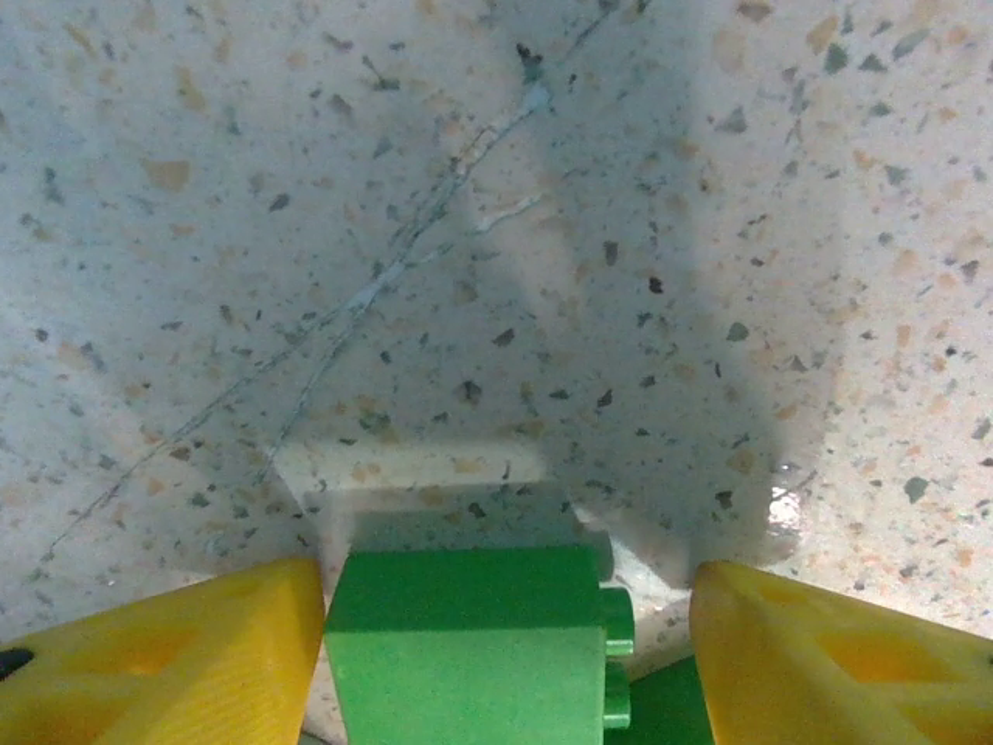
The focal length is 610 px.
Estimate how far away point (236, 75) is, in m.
0.067
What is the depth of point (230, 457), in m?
0.087
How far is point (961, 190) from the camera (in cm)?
7.0
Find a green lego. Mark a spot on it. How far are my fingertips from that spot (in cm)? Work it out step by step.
Where the fingertips would meet: pixel (504, 593), depth ≈ 9.3 cm
Green lego: pixel (466, 644), depth ≈ 7.9 cm
Ahead = object depth − fingertip depth = 7.9 − 9.3 = -1.4 cm
Right of the fingertips ≈ -0.5 cm
Down from the fingertips ≈ 0.2 cm
Straight-line distance = √(ahead² + right² + down²) = √((-1.4)² + (-0.5)² + 0.2²) = 1.5 cm
